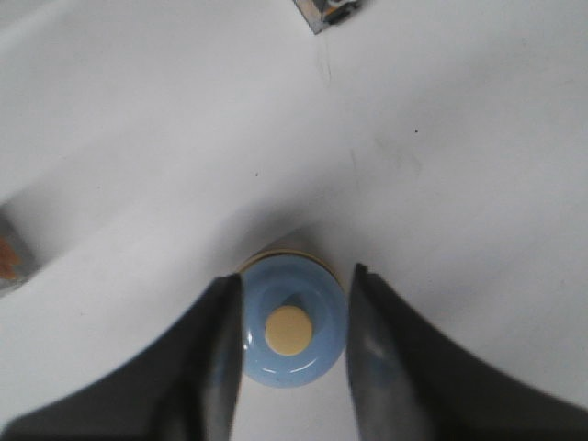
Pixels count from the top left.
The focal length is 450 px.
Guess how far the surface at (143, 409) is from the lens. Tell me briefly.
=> 0.062 meters.
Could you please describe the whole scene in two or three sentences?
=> A plain, pale surface fills most of the view, with a round blue item that has a small orange circle in its middle near the bottom centre. Two blurry, dark gripper fingers reach in from the bottom edge, on either side of the round item. Parts of two other objects are cut off at the left and top edges, and it isn't clear what they are.
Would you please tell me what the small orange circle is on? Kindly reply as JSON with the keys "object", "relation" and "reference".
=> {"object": "small orange circle", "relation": "on", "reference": "round blue item"}
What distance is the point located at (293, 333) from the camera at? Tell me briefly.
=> Looks like 0.183 meters.
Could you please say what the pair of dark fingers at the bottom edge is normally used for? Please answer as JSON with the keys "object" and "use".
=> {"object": "gripper fingers", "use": "grasping and holding objects"}
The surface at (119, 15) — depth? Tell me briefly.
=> Looks like 0.228 meters.
